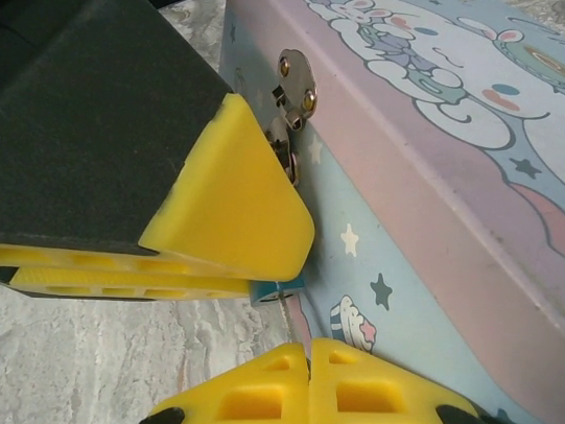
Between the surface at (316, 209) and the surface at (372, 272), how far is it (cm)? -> 2.3 centimetres
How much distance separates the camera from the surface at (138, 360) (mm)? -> 208 millimetres
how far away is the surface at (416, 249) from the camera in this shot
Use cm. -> 7.5 centimetres
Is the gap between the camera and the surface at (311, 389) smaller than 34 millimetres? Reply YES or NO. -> NO
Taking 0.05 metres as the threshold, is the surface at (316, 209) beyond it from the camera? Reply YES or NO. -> YES
